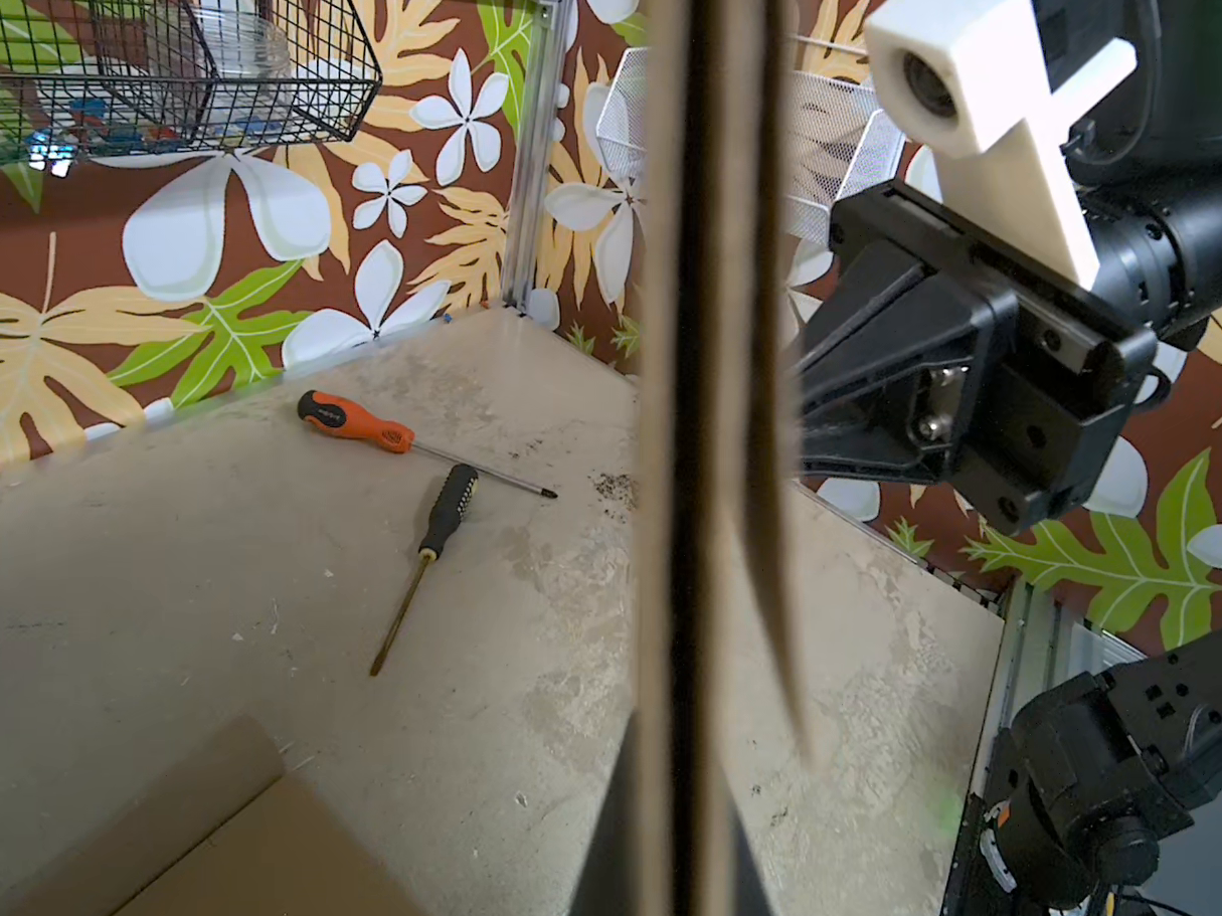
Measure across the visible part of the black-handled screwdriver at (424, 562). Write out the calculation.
True size ≈ 18.3 cm
Opposite edges: (371, 675), (470, 465)
Size in pixels = sqrt((470 - 371)^2 + (675 - 465)^2) = 232 px
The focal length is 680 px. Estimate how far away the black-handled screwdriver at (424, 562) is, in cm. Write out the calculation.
Distance = focal length * true size / size in pixels = 680 * 18.3 / 232 = 53.6 cm
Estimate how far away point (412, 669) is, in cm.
48.2
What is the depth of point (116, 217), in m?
0.548
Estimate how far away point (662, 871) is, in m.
0.069
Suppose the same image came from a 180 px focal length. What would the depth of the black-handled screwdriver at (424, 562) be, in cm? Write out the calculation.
Distance = focal length * true size / size in pixels = 180 * 18.3 / 232 = 14.2 cm
